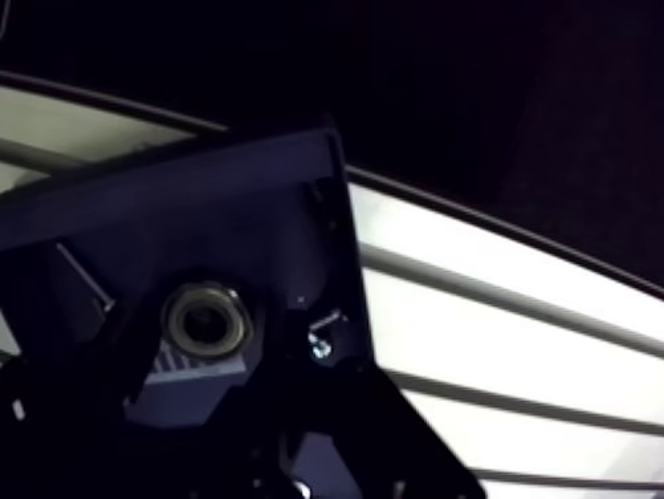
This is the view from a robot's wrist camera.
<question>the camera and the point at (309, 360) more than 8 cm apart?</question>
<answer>Yes</answer>
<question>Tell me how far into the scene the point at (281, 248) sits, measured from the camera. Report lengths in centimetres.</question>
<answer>17.4 cm</answer>
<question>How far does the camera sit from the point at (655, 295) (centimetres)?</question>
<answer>20.8 cm</answer>
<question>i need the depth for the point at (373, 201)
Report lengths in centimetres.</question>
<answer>17.7 cm</answer>
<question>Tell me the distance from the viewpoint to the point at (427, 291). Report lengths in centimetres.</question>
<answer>19.4 cm</answer>
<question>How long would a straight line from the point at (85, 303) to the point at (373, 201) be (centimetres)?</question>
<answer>11.4 cm</answer>
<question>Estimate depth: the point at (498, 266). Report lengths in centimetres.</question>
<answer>19.2 cm</answer>
